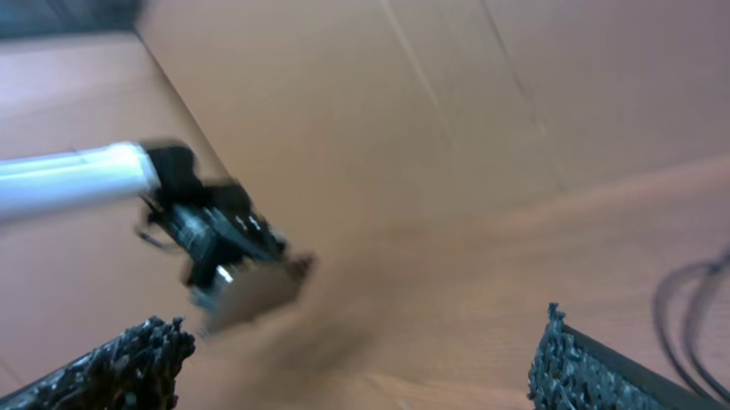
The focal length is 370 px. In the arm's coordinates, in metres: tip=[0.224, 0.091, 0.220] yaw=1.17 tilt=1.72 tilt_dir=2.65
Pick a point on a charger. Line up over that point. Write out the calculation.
Charger: pixel (690, 325)
Where the gripper would land: below the image
Error right in the image ≈ 0.173 m
Error up in the image ≈ 0.182 m
Image right, in the arm's axes = (cos(yaw), sin(yaw)) = (cos(1.17), sin(1.17)) = (0.390, 0.921)
Image up, in the arm's axes = (-sin(yaw), cos(yaw)) = (-0.921, 0.390)
Move = error right * image right + error up * image up = 0.173 * (0.390, 0.921) + 0.182 * (-0.921, 0.390) = (-0.100, 0.230) m
Target = tip + move = (0.224, 0.091) + (-0.100, 0.230) = (0.124, 0.321) m
Distance to move = sqrt((-0.100)^2 + 0.230^2) = 0.251 m
Lined up to begin with (within 0.02 m)? 0.251 >= 0.02, so no
